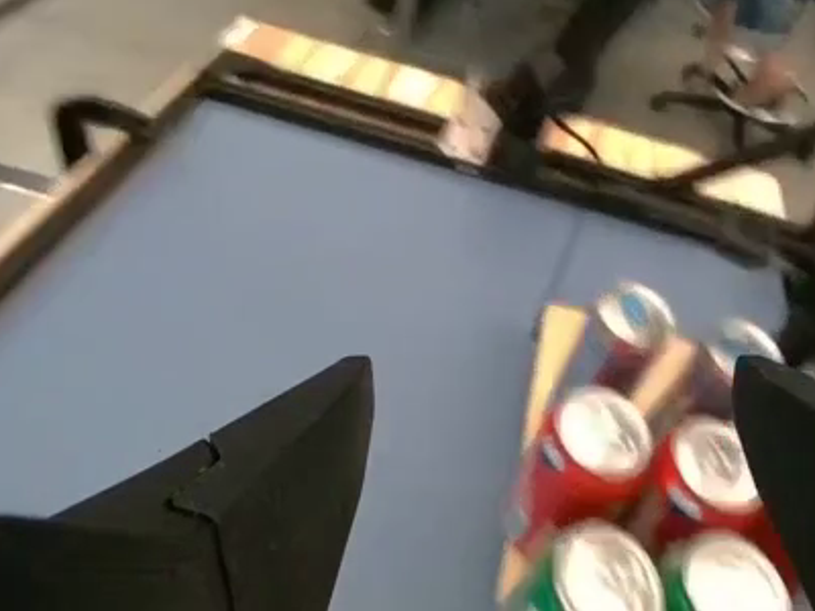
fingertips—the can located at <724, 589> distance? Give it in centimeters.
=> Approx. 28.0cm.
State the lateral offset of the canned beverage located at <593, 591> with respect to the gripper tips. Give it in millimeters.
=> 37mm right.
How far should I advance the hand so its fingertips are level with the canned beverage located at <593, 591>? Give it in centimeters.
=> Approx. 14.4cm.
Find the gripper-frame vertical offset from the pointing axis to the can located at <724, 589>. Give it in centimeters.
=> 20.6cm down.
